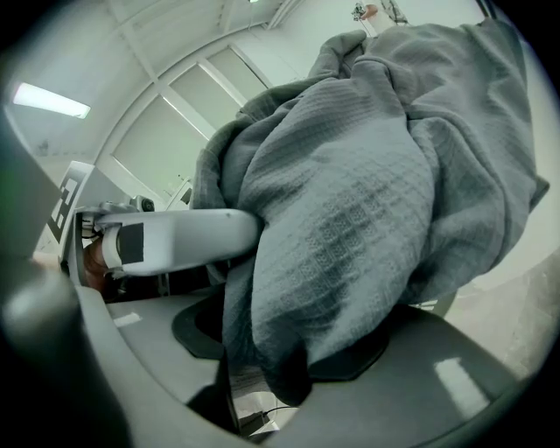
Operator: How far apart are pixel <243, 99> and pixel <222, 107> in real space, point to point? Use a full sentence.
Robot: Pixel <243, 99> and pixel <222, 107> are 0.46 m apart.
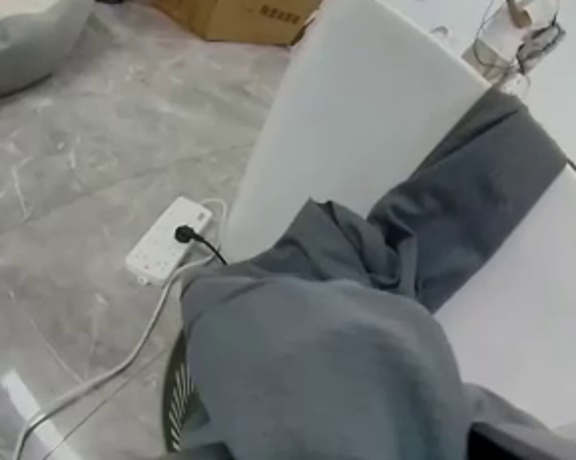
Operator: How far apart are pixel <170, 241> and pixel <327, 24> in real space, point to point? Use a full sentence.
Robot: Pixel <170, 241> and pixel <327, 24> are 0.49 m apart.
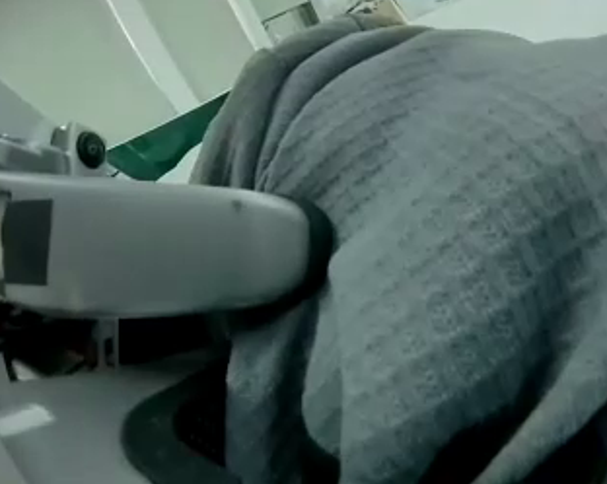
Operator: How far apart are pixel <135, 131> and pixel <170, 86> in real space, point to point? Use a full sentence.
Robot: Pixel <135, 131> and pixel <170, 86> are 0.49 m apart.
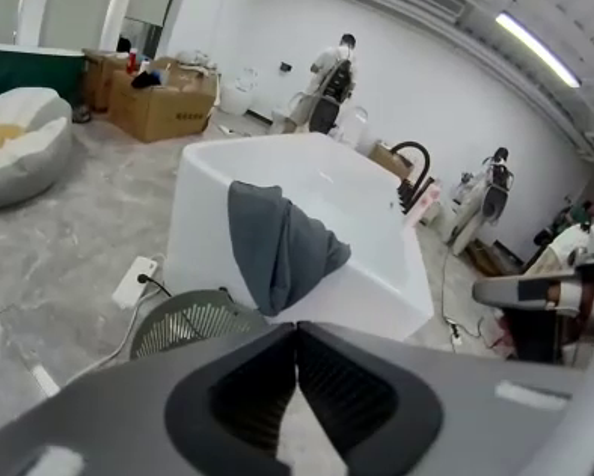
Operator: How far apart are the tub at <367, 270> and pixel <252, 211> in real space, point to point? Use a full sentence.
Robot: The tub at <367, 270> and pixel <252, 211> are 0.26 m apart.
